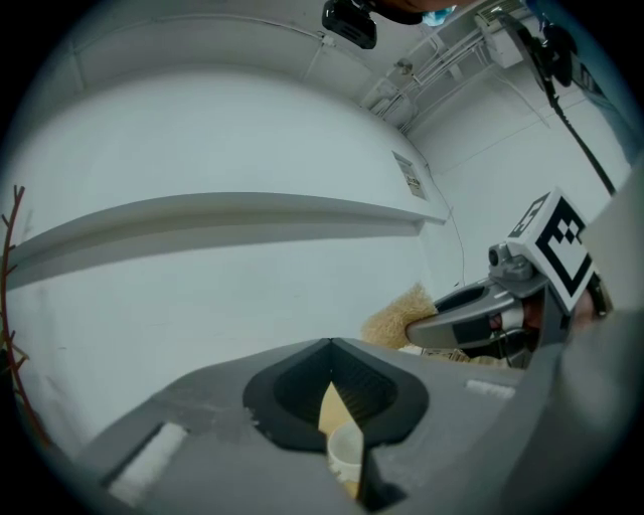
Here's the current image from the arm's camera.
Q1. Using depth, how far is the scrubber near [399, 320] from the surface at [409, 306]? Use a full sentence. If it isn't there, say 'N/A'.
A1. The vector from the scrubber near [399, 320] to the surface at [409, 306] has a length of 1.8 cm.

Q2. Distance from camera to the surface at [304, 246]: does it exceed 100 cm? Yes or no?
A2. no

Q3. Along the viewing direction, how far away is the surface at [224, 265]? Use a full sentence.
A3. The surface at [224, 265] is at a depth of 55.0 cm.

